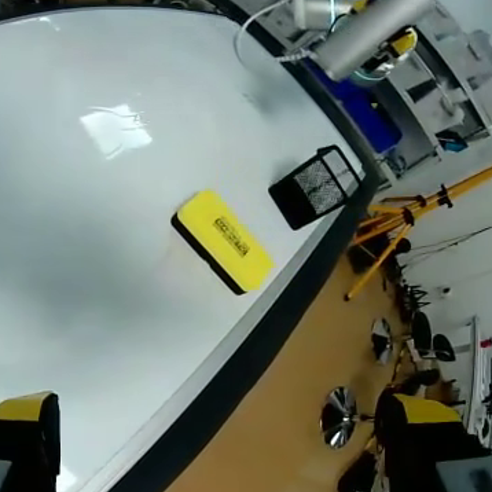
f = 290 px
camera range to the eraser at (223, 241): 11.1 inches.
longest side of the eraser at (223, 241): 4.5 inches.
